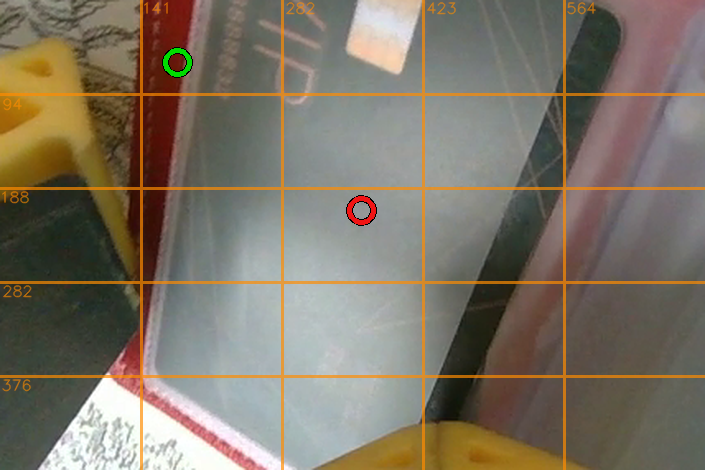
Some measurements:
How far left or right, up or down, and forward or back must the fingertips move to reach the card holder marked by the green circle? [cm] left: 4, up: 5, forward: 3
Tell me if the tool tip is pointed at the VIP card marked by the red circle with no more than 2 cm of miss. no
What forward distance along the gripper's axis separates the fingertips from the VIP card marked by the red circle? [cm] 1
